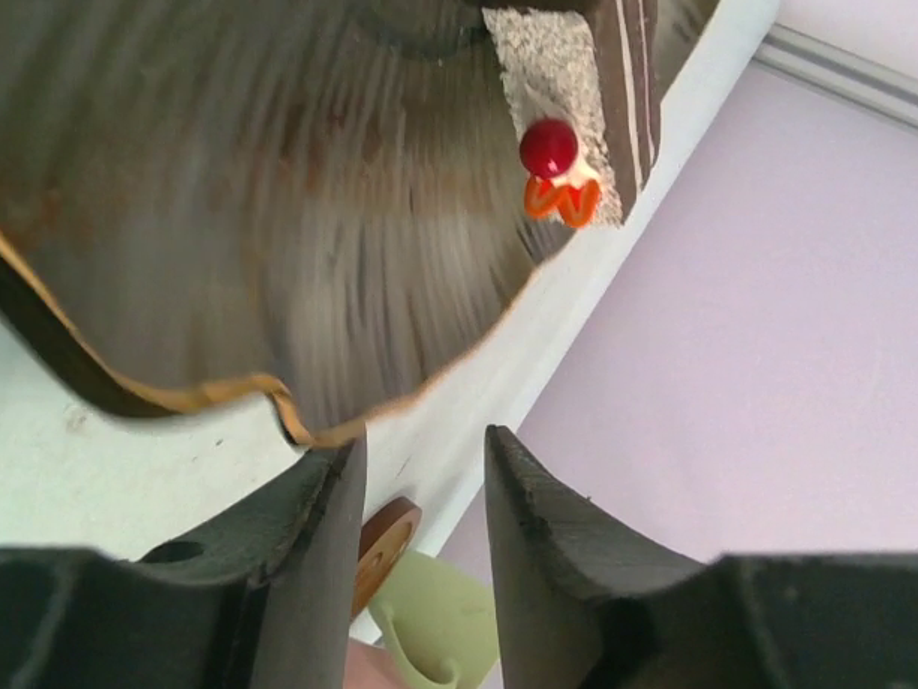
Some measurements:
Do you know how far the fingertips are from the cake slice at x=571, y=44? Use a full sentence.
From the fingertips, the distance to the cake slice at x=571, y=44 comes to 9.0 centimetres.
